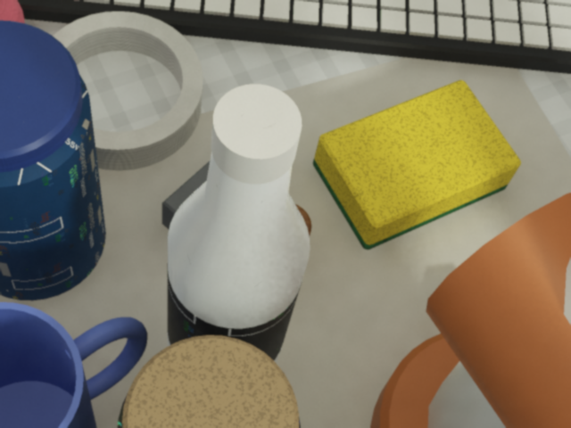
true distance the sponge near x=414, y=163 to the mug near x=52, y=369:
0.232 m
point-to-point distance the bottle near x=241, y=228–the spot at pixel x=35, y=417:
0.202 m
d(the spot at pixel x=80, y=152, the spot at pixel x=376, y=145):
0.195 m
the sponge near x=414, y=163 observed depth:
0.563 m
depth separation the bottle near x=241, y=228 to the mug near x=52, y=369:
0.120 m
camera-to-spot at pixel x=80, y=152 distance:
0.435 m
